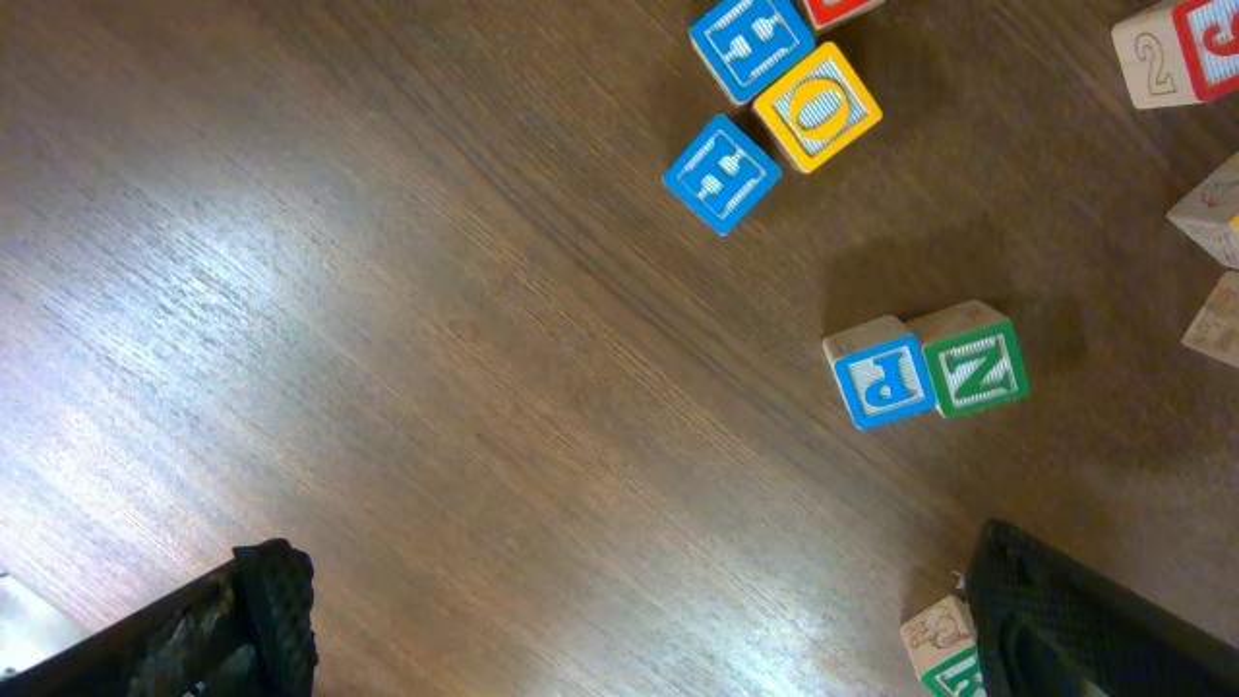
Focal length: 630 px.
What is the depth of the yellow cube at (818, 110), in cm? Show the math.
Real size ≈ 3.0 cm
Endpoints: (790, 72), (845, 146)
Size in pixels = √((845 − 790)² + (146 − 72)²) = 92 px
Depth = focal length × real size / size in pixels = 630 × 3.0 / 92 = 20.5 cm
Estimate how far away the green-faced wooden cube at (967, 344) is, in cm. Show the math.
Real size ≈ 3.9 cm
Endpoints: (954, 306), (988, 407)
Size in pixels = √((988 − 954)² + (407 − 306)²) = 107 px
Depth = focal length × real size / size in pixels = 630 × 3.9 / 107 = 23.0 cm
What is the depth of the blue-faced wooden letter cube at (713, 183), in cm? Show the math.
Real size ≈ 2.9 cm
Endpoints: (692, 207), (752, 141)
Size in pixels = √((752 − 692)² + (207 − 141)²) = 89 px
Depth = focal length × real size / size in pixels = 630 × 2.9 / 89 = 20.5 cm
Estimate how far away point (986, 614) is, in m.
0.084
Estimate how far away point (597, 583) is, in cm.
31.1
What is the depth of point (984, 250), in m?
0.236
